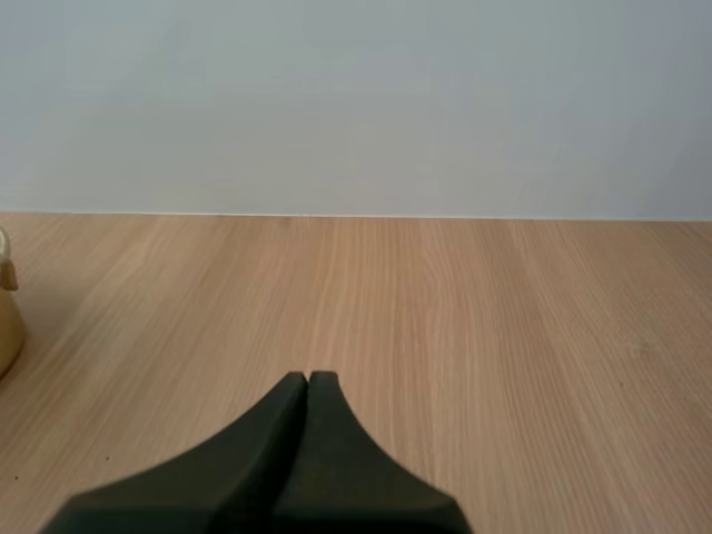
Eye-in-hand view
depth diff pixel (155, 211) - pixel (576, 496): 23.6 centimetres.
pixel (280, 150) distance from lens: 39.2 centimetres.
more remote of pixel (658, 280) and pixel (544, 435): Pixel (658, 280).
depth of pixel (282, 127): 37.9 centimetres.
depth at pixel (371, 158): 39.0 centimetres.
